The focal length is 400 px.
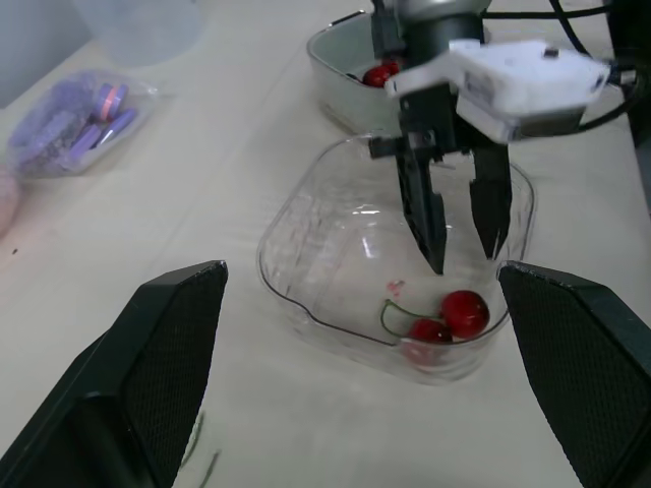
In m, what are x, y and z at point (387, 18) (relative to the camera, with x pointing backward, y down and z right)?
(-0.208, -0.118, 0.031)

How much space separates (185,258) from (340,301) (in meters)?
0.146

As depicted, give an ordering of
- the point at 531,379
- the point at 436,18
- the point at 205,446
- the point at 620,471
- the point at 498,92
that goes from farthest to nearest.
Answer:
the point at 205,446
the point at 436,18
the point at 498,92
the point at 531,379
the point at 620,471

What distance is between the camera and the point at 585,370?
2.68 inches

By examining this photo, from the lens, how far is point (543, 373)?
0.081m

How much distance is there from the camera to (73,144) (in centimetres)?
44.0

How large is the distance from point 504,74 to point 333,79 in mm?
261

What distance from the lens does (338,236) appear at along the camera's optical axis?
33.9 cm

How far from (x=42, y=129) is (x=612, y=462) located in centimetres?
54.2

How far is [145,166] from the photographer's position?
1.450 ft

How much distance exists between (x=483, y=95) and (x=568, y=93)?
29mm

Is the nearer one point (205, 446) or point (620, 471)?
point (620, 471)

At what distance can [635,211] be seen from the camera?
1.055 feet

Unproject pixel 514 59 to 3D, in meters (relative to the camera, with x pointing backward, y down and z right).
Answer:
(-0.149, -0.069, 0.070)

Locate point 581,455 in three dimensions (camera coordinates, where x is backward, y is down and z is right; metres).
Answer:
(-0.070, 0.037, 0.044)

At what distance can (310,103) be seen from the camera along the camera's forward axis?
47.4 centimetres

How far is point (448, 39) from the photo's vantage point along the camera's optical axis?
0.194 metres

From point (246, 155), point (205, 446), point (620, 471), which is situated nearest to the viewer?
point (620, 471)

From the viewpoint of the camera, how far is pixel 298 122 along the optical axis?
0.455 meters

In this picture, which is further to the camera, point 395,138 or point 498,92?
point 395,138

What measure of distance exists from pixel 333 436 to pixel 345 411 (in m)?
0.017

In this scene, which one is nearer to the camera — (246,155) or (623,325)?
(623,325)

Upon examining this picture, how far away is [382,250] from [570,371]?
0.255 m
